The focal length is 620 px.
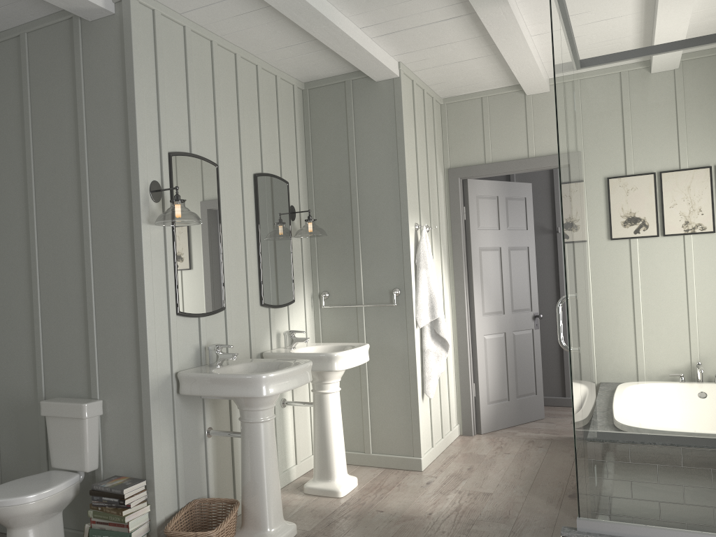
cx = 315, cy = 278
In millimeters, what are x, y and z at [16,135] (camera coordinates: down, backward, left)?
(-780, -3375, 1628)

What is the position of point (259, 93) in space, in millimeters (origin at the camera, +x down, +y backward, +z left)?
(-1192, -3987, 353)

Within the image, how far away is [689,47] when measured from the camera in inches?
73.3

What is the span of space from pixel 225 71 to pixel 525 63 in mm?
1974

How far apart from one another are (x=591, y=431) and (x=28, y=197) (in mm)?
2924

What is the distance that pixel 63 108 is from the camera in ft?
10.5

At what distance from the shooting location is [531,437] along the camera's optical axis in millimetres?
4904

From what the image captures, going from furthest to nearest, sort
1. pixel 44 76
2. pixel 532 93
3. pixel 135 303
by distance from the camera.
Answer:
pixel 532 93
pixel 44 76
pixel 135 303

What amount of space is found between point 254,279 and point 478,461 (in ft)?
6.74

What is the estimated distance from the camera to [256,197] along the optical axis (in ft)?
12.7

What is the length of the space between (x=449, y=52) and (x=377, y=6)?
919 millimetres

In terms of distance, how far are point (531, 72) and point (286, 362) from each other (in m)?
2.66

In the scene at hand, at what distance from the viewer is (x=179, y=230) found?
126 inches

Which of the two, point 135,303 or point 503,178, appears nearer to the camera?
point 135,303

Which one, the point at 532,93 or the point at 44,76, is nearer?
the point at 44,76

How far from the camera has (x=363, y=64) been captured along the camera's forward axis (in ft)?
12.9

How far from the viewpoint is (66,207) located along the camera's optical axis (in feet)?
10.5

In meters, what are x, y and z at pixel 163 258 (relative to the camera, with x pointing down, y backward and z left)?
(-0.10, -3.11, 0.76)

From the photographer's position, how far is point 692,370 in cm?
187

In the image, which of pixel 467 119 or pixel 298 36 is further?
pixel 467 119

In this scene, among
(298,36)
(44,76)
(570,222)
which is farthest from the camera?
(298,36)

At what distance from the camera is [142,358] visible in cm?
298

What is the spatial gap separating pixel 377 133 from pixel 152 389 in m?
2.37
